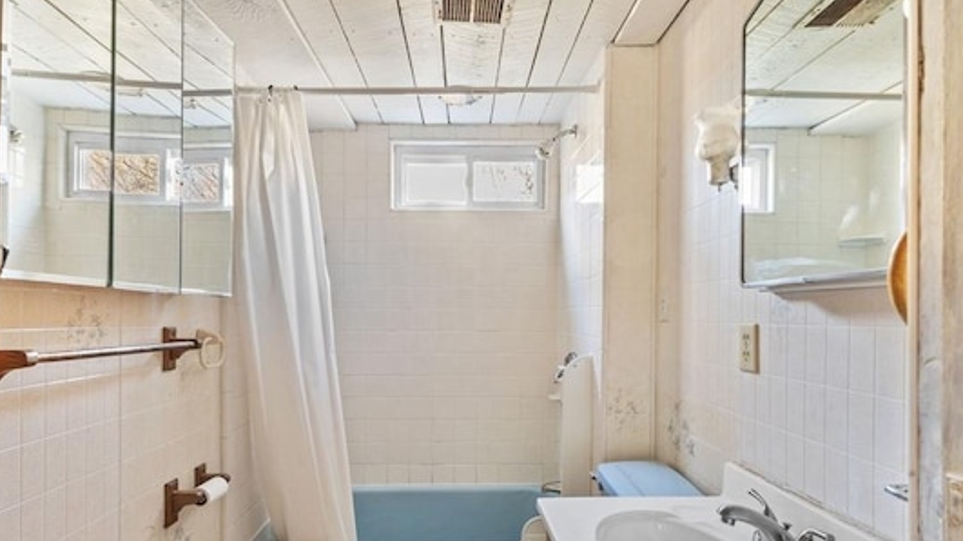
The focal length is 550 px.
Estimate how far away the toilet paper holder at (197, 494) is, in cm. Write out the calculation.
Endpoints: (162, 513), (229, 475)
Physical span ≈ 22.7 cm
Span in pixels = √((229 - 162)² + (513 - 475)²) = 77 px
Distance = focal length × physical span / span in pixels = 550 × 22.7 / 77 = 162.1 cm
